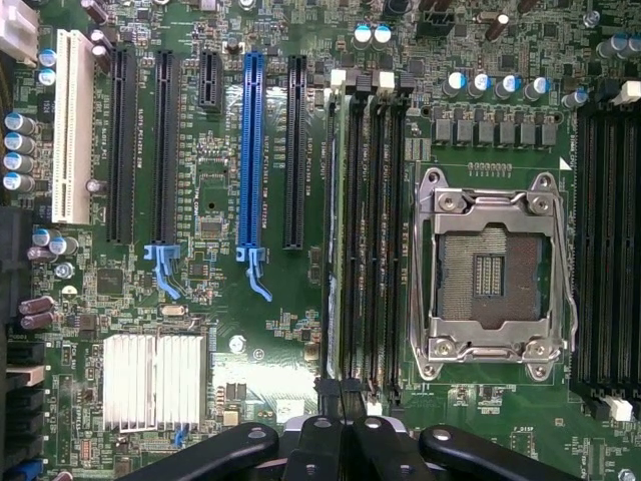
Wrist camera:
Give the depth of the spot at (204,231) relative to the camera.
19.2 cm
Checking: how far is the spot at (211,424) from my camera right now?
19.2 cm
So how far away from us is the spot at (488,315) in this picture?
19.4 cm
